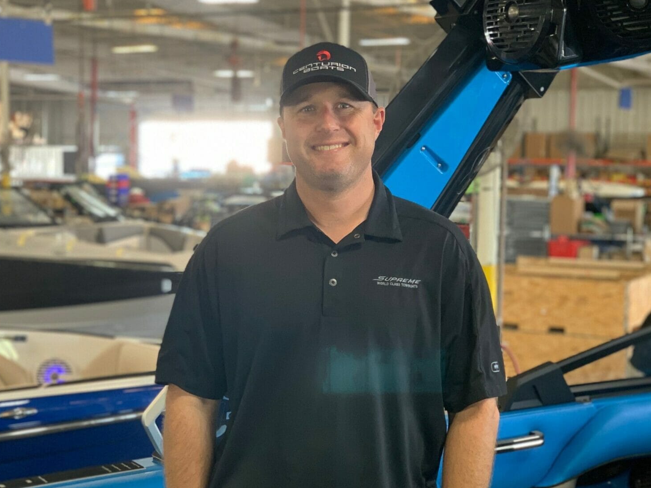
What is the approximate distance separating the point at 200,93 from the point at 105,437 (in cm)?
3432

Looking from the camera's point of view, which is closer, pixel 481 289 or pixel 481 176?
pixel 481 289

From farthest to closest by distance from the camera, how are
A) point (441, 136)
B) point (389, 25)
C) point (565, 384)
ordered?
point (389, 25) → point (565, 384) → point (441, 136)

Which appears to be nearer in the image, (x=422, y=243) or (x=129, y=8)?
(x=422, y=243)

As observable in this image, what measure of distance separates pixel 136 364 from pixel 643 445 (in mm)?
1978

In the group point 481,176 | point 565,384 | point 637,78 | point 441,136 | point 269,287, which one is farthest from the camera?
point 637,78

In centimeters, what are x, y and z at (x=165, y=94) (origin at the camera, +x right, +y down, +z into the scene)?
(-625, -583, 3444)

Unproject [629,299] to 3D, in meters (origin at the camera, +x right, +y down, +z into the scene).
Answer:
(2.35, 0.43, 6.93)

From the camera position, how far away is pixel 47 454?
2.86 meters

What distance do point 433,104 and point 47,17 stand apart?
11.4 meters

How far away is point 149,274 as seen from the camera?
5.77m

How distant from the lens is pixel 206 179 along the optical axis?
19.6 metres

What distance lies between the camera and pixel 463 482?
1.60m

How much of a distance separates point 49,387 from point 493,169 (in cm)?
227

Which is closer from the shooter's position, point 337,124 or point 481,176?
point 337,124

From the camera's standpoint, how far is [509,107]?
2118 millimetres

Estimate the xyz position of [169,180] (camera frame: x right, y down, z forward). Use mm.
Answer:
(-3515, -1442, 19864)

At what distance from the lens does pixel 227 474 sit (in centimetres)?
157

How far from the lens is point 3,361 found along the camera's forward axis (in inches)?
146

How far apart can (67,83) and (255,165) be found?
27.1 ft

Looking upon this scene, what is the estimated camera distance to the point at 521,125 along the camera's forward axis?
3.81 metres

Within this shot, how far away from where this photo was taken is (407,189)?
2.04 meters

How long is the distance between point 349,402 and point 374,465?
0.38ft
